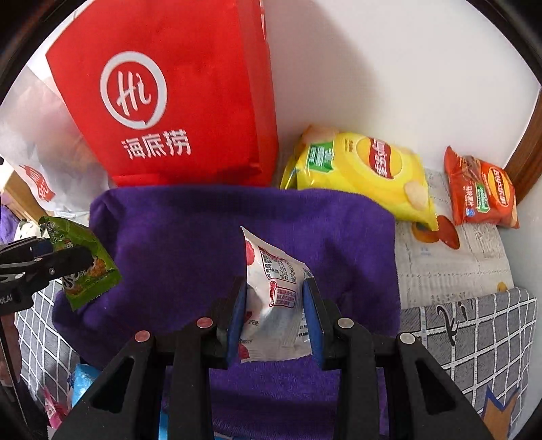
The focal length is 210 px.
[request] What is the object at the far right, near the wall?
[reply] It is a small orange-red snack packet.
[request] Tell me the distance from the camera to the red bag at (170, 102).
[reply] Estimated at 133 millimetres.
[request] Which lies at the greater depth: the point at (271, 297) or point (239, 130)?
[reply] The farther one is point (239, 130).
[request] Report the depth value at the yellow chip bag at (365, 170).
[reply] That's 202 millimetres.
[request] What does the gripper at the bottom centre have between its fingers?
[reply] A white and red packet
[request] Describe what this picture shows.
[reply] A robot gripper works over a dark purple tray on a patterned cloth, with a red bag and several colourful snack packets around it.
